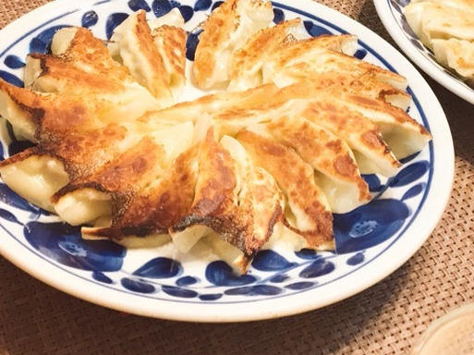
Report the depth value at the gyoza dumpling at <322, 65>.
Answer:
Roughly 0.634 m.
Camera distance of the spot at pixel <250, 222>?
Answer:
Roughly 0.553 m.
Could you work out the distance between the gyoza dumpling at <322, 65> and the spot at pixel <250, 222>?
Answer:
Roughly 0.121 m.
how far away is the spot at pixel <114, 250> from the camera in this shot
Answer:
Roughly 0.554 m.
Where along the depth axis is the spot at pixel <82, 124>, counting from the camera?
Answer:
Roughly 0.579 m.
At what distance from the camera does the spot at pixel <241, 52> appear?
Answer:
Roughly 0.647 m.
